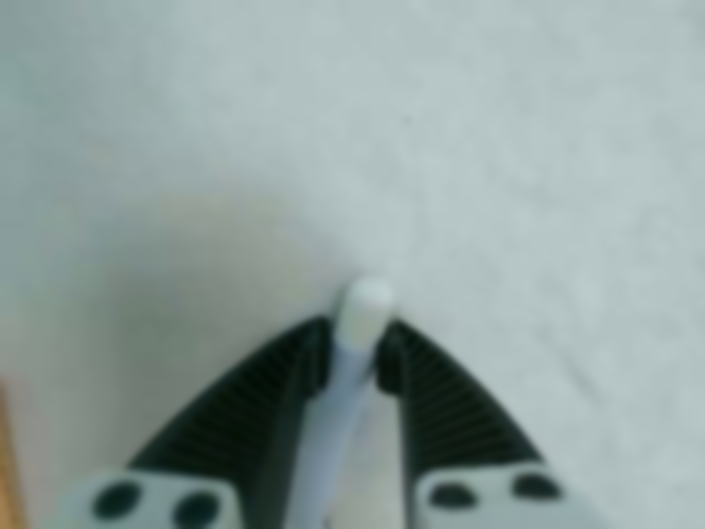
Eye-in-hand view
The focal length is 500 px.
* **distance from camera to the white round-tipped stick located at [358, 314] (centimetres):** 13.3
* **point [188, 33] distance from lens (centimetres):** 11.8
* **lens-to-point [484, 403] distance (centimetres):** 9.8
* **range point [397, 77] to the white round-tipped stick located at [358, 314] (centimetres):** 6.1
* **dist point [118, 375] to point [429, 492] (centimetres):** 11.2
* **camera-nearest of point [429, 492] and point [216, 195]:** point [429, 492]
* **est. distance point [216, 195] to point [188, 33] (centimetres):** 3.9
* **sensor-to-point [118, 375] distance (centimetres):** 15.0
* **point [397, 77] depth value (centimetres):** 12.1
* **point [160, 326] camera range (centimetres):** 14.4
